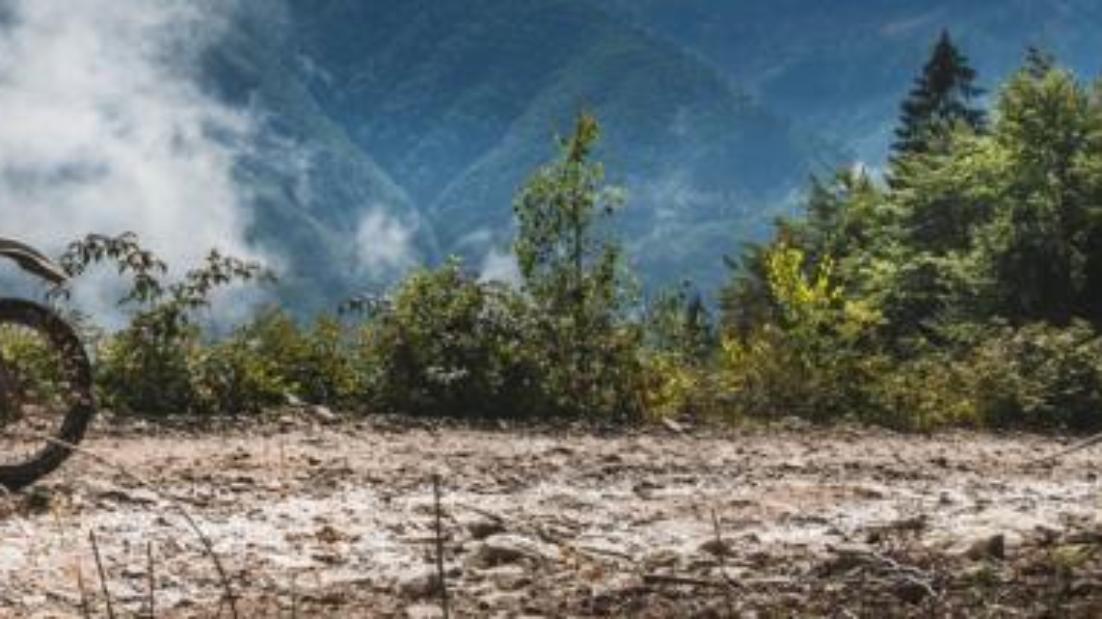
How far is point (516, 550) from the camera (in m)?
6.957
